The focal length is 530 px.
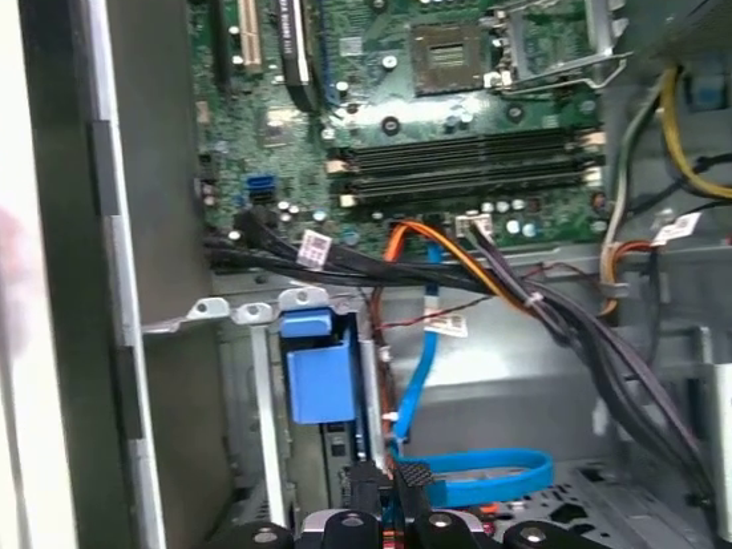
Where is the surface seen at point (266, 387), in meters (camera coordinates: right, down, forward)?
(-0.036, 0.041, 0.188)

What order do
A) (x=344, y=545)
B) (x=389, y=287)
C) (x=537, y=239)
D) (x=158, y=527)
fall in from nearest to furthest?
1. (x=344, y=545)
2. (x=158, y=527)
3. (x=389, y=287)
4. (x=537, y=239)

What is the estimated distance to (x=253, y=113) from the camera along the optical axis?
12.91 inches

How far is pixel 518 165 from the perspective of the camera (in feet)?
1.043

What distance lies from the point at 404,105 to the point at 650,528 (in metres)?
0.266

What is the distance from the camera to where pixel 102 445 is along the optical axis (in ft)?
0.559

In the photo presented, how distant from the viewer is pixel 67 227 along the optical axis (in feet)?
0.558

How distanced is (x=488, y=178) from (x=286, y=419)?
0.195 meters

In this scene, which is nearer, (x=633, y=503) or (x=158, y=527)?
(x=158, y=527)

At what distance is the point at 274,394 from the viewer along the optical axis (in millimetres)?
192

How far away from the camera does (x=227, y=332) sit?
34.3cm

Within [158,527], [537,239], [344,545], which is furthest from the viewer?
[537,239]

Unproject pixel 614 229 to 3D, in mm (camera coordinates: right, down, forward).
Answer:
(146, -26, 312)

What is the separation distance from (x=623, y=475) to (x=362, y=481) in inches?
9.91

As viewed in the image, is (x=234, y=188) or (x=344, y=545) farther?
(x=234, y=188)

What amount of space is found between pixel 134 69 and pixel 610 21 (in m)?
0.252

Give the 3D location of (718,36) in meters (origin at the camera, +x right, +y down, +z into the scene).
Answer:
(0.179, -0.121, 0.273)

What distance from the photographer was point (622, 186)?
12.57 inches

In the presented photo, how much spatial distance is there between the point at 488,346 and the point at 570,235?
0.281 feet

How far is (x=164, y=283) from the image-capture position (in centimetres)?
24.1

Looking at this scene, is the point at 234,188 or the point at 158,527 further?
the point at 234,188

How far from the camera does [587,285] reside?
0.331 meters

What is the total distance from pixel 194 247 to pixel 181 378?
2.98 inches
